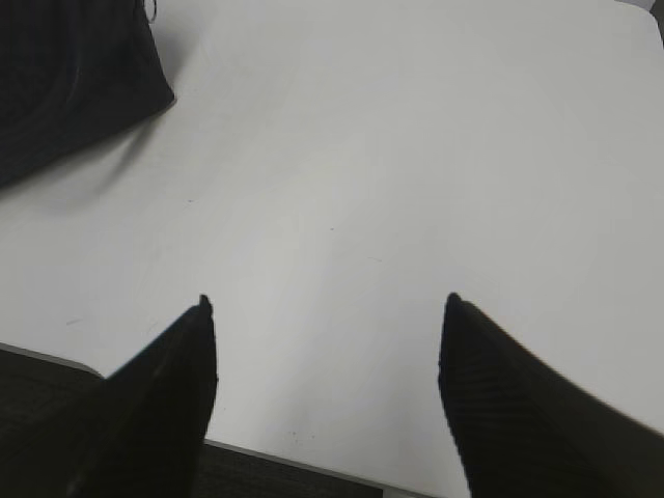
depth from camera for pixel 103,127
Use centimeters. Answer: 41.7 cm
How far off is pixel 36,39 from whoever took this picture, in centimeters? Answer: 31.6 cm
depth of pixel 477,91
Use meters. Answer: 0.518 m
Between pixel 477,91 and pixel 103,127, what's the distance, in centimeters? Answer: 35.2 cm
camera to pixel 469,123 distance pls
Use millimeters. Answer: 489 mm
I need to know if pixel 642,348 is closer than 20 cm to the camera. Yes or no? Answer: no
